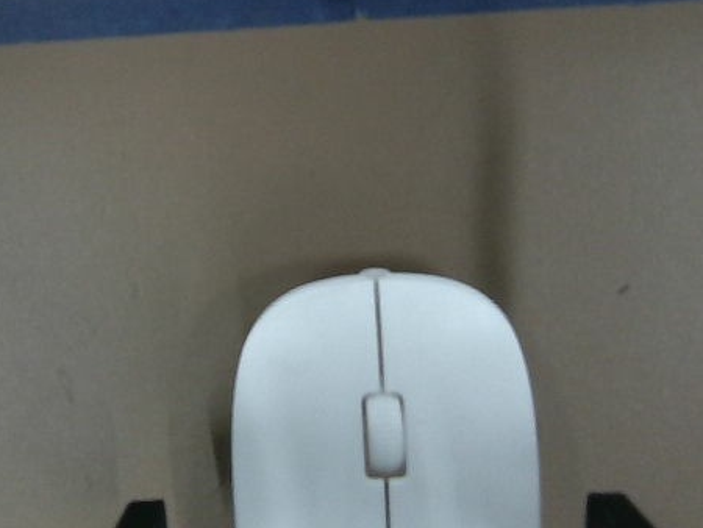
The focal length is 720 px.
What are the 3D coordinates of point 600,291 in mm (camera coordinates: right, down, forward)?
(50, 6, 148)

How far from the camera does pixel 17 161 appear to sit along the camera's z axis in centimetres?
13.9

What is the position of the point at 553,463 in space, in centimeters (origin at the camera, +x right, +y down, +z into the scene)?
(4.4, 4.3, 15.9)

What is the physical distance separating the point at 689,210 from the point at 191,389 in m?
0.108

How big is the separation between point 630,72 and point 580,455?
8.0 centimetres

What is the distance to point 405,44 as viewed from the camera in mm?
135

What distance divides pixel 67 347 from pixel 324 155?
0.068 metres

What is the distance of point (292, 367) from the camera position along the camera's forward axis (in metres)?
0.134

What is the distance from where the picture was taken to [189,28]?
5.24 inches

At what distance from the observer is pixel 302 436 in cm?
13.4

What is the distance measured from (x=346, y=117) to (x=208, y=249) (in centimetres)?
3.8

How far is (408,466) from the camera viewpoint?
5.32 inches

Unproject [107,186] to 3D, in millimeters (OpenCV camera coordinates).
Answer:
(-48, -15, 141)

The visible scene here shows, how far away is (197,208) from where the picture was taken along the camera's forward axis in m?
0.143

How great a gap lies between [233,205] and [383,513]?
2.58 inches

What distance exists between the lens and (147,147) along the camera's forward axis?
139 mm

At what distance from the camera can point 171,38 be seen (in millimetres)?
134

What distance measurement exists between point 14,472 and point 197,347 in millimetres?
52
